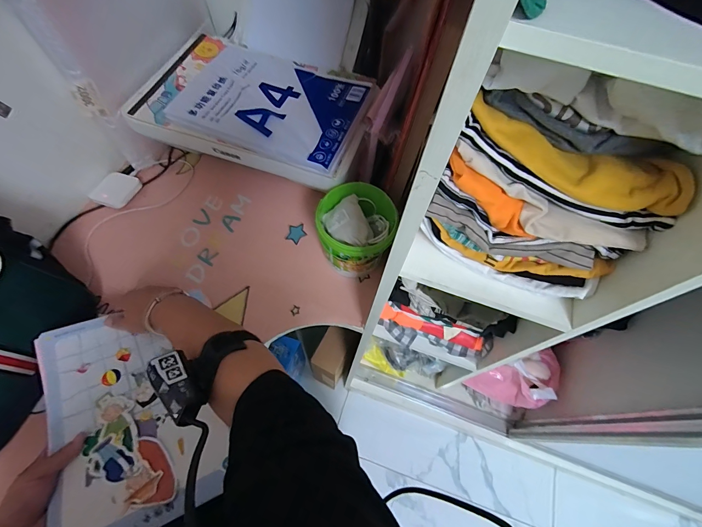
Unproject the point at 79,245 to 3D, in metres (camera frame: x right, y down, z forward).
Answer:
(-0.506, -0.033, 0.612)

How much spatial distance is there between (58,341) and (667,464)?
5.724 ft

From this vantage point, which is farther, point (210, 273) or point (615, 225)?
point (210, 273)

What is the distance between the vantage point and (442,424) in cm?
125.1

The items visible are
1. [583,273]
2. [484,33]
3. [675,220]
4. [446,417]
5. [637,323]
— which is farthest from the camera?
[446,417]

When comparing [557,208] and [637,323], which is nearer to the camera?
[557,208]

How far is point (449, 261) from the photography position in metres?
0.557

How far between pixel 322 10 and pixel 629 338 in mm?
1091

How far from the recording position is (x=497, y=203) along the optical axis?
1.484 ft

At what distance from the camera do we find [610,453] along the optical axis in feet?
4.005

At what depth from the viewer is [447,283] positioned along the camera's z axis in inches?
21.95

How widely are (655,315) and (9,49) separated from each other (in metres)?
1.313

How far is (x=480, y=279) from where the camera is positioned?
550mm

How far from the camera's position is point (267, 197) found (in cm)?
69.8

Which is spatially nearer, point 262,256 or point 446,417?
point 262,256

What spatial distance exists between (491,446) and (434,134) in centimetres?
135.3

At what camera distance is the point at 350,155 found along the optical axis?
580 mm

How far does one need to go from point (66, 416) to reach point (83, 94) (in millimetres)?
489

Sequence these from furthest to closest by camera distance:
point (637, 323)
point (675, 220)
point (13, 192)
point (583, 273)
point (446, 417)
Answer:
1. point (446, 417)
2. point (637, 323)
3. point (13, 192)
4. point (583, 273)
5. point (675, 220)

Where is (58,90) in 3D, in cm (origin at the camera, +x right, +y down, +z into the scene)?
(-46.2, -27.2, 51.8)

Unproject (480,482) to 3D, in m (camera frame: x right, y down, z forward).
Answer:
(0.465, 0.787, 1.183)

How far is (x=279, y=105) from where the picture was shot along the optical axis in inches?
22.73

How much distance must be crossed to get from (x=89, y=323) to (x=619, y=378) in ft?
3.813
